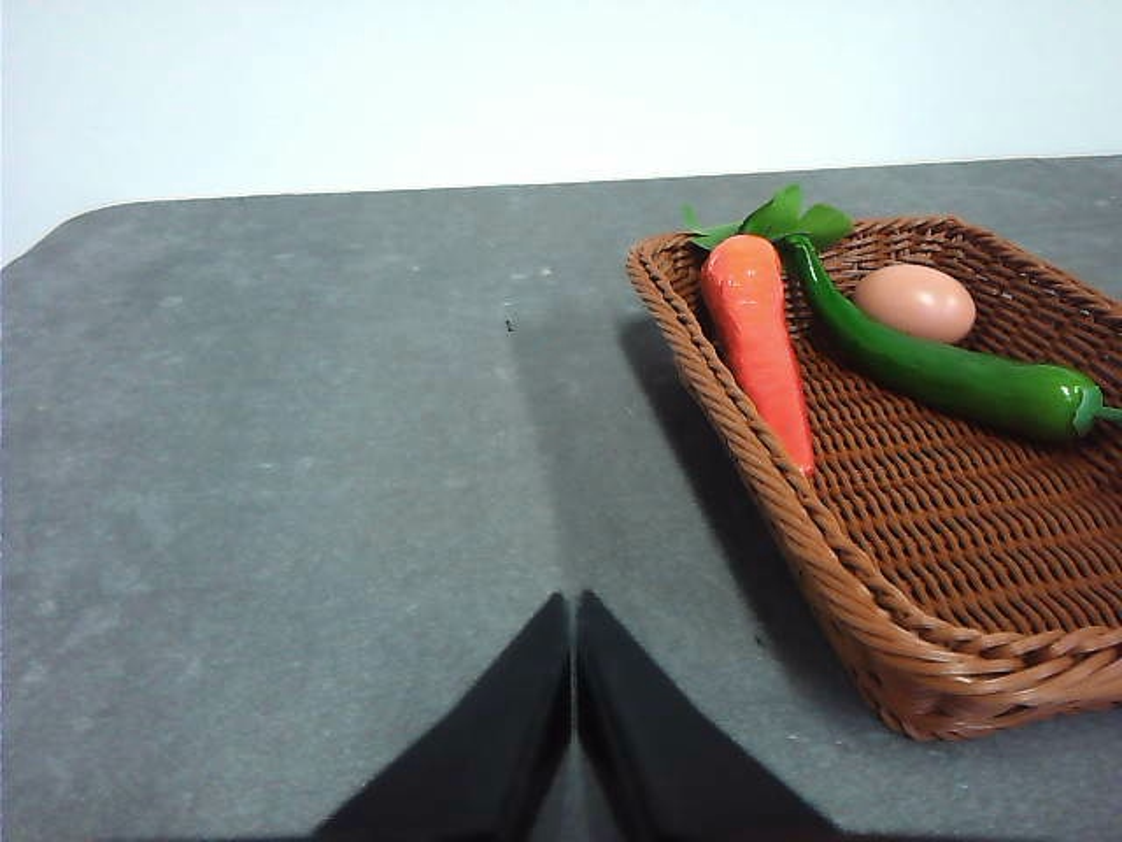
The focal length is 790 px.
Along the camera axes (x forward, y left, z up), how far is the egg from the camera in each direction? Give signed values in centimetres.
(40.0, -16.9, 6.1)

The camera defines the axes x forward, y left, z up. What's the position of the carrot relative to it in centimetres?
(35.0, -8.3, 3.4)

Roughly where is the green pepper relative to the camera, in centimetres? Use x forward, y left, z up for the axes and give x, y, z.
(35.6, -16.7, 2.2)

